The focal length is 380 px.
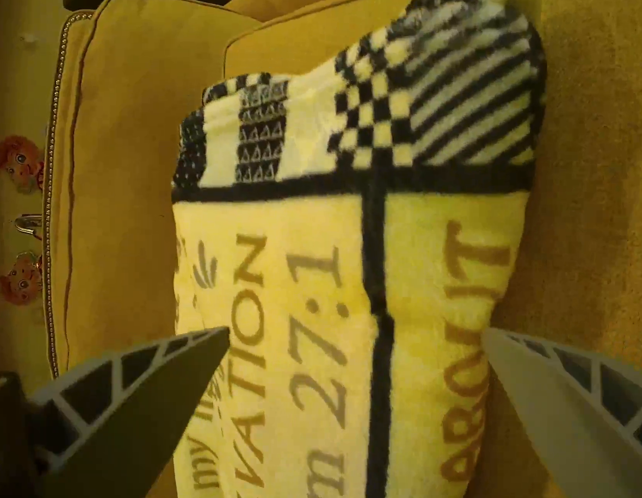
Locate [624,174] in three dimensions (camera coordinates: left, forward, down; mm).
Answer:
(-128, 137, -31)

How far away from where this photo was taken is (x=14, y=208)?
1.729 m

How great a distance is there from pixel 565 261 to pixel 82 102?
0.621 meters

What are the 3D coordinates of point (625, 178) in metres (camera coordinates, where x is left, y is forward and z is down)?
(-0.128, 0.137, -0.029)

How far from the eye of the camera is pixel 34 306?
1.865 meters

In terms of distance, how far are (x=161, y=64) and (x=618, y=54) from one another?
1.767 ft

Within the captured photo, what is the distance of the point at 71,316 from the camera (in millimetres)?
575

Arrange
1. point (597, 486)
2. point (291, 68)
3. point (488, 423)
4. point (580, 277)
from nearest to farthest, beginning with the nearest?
1. point (597, 486)
2. point (580, 277)
3. point (488, 423)
4. point (291, 68)

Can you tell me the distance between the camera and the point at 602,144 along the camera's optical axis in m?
0.144

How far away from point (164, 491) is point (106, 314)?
1.061 feet

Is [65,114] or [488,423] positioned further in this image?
[65,114]

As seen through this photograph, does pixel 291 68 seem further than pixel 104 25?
No

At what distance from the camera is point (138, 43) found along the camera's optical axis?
503mm

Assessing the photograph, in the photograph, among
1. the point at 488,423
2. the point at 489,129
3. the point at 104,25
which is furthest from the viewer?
the point at 104,25

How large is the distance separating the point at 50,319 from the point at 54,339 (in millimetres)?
43

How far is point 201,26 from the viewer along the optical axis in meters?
0.528

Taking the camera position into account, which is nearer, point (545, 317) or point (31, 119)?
point (545, 317)

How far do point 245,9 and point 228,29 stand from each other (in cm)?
8.0

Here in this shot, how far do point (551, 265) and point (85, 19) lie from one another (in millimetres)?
873

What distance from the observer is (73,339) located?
57.8cm

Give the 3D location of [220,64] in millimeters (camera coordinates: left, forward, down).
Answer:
(145, 513, -258)

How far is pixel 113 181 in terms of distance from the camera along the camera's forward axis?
1.708 feet

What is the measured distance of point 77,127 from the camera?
0.522m
